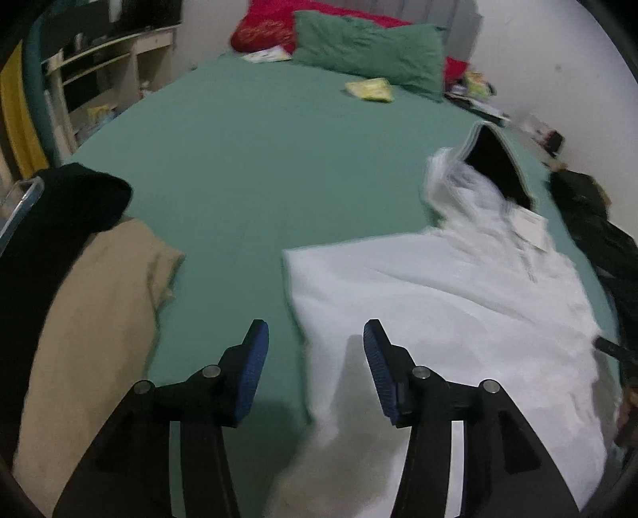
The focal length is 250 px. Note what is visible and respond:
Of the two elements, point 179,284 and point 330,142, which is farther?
point 330,142

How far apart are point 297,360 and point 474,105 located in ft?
4.228

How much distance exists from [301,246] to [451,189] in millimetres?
209

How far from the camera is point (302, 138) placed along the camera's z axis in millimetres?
318

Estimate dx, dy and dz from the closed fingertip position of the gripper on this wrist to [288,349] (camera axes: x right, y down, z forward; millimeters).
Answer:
(-18, 23, 23)

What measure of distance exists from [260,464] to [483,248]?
29.1 centimetres

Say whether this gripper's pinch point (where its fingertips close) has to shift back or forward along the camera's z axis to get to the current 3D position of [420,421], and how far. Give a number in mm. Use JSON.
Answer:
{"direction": "back", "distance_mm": 77}

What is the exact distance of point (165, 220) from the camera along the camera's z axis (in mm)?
198

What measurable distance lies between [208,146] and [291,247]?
202mm

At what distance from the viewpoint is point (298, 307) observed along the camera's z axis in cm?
15.9

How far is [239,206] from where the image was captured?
0.221m

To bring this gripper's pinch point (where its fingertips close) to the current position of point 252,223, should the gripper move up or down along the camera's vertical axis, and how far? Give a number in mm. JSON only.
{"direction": "up", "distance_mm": 68}

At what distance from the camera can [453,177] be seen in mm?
313

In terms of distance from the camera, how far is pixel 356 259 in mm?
197

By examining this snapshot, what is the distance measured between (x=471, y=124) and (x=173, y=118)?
0.924 metres

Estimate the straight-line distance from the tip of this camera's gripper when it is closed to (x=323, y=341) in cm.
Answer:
2.3

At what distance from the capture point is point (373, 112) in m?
0.448

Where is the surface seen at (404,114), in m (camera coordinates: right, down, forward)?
(0.215, -0.357, 0.495)

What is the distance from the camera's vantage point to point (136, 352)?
104 millimetres

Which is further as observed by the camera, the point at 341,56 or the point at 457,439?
the point at 341,56

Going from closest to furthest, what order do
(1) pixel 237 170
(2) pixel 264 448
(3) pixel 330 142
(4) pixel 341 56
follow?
(2) pixel 264 448 < (1) pixel 237 170 < (3) pixel 330 142 < (4) pixel 341 56

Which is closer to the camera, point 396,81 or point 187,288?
point 187,288

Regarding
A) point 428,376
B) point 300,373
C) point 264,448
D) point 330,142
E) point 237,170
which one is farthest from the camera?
point 330,142

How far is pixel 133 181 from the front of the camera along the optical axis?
0.734 ft

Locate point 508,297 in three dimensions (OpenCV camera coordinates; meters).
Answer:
(0.207, 0.039, 0.203)

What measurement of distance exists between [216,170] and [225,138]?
0.268 feet

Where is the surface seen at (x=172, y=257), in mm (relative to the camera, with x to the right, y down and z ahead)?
(-102, -3, 154)
